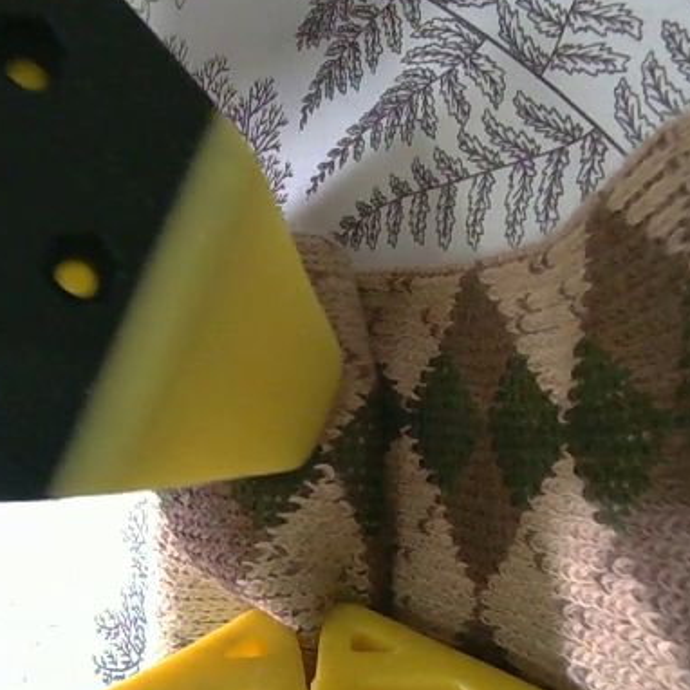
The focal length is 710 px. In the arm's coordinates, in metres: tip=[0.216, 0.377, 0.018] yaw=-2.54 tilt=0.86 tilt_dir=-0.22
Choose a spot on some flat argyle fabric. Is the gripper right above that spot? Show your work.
Flat argyle fabric: at (584, 418)
Where the gripper would land: (367, 630)
Gap right in the image ≈ 0.040 m
Gap up in the image ≈ 0.026 m
Image right, in the arm's axes = (cos(yaw), sin(yaw)) = (cos(-2.54), sin(-2.54)) = (-0.824, -0.566)
Image up, in the arm's axes = (-sin(yaw), cos(yaw)) = (0.566, -0.824)
Move = gap right × image right + gap up × image up = 0.040 × (-0.824, -0.566) + 0.026 × (0.566, -0.824) = (-0.018, -0.044) m
Goal = tip + move = (0.216, 0.377) + (-0.018, -0.044) = (0.198, 0.333) m
Distance to move = √((-0.018)² + (-0.044)²) = 0.048 m
Lined up (within 0.02 m)? 0.048 ≥ 0.02, so no
